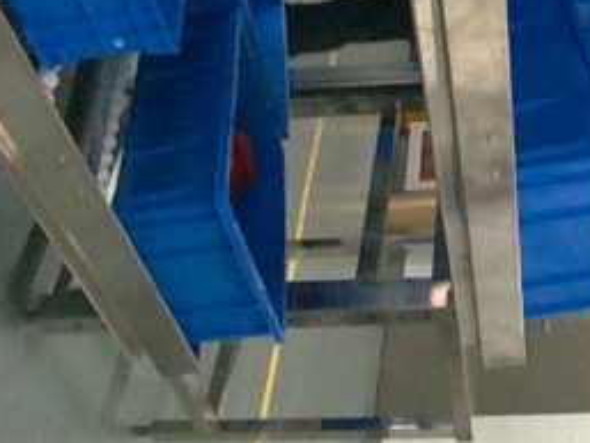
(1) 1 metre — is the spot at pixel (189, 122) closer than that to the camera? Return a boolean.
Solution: False
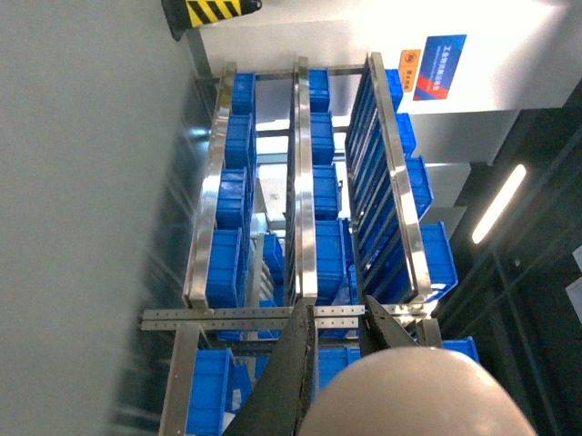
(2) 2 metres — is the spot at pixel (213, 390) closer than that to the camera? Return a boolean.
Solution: True
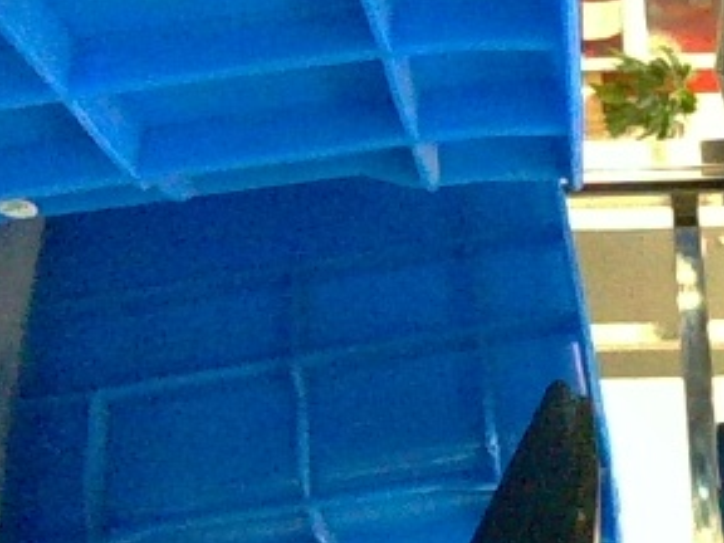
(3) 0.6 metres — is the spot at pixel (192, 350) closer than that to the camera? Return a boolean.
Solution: True
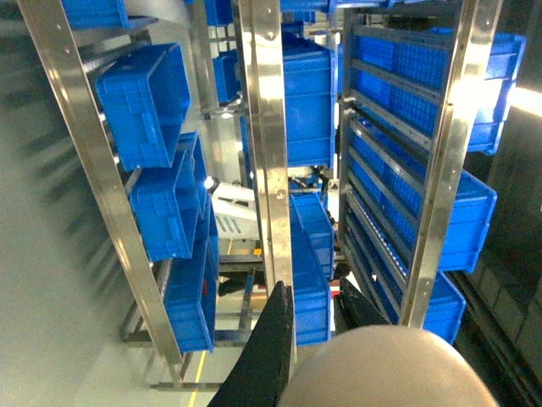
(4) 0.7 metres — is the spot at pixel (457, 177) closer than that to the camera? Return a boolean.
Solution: False
